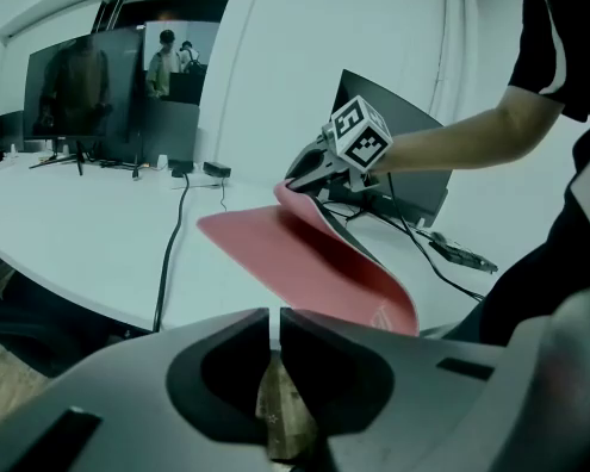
I'm wondering how far the spot at pixel (378, 186) is from the spot at pixel (240, 193). (in metres)
0.497m
So is the curled mat seen at (291, 247) further from the camera than 0.56m, would you say?
Nope
